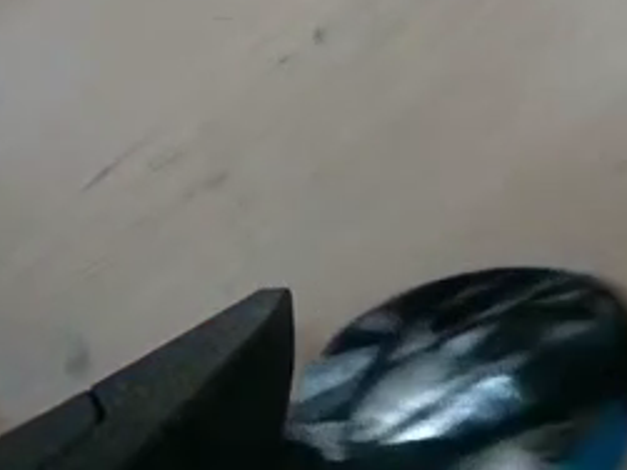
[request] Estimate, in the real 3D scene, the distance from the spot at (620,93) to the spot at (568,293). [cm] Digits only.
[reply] 3.6
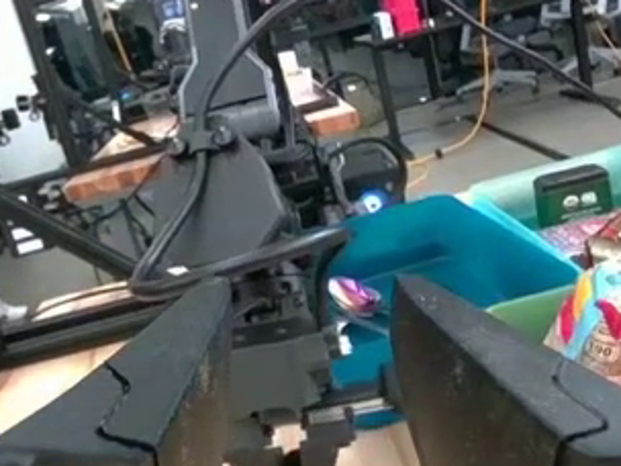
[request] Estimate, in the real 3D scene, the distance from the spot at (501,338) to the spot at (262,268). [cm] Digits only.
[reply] 23.9
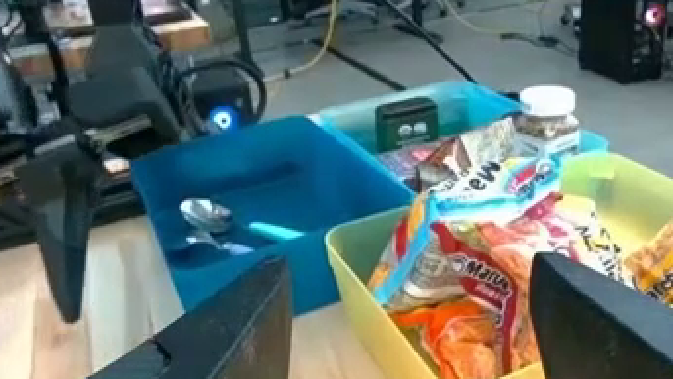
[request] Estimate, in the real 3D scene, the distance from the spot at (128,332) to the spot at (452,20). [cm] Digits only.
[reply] 487.5
